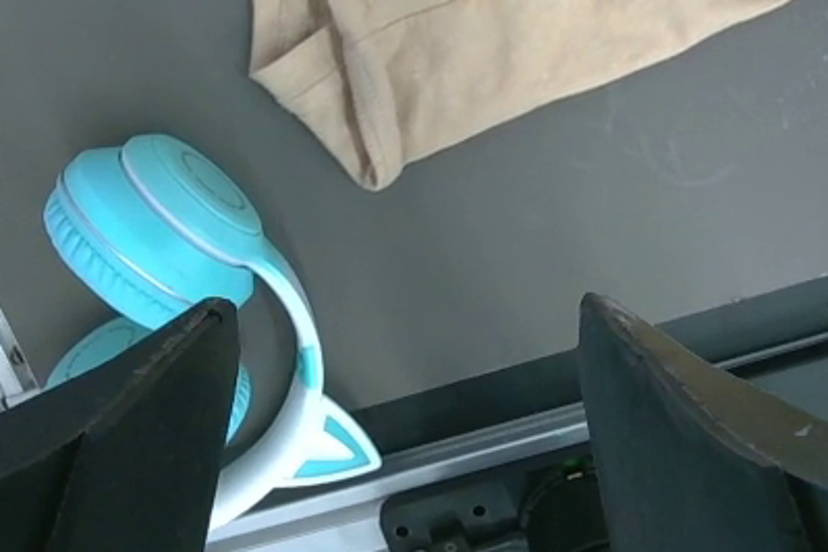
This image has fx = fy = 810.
### what's the forward distance to the teal round headphones at (150, 223) from the fingertips along the approach axis
(in cm) A rough figure will do. Don't use digits.
Ten centimetres.

### State whether the teal round headphones at (150, 223) appears left or right of the gripper.
Left.

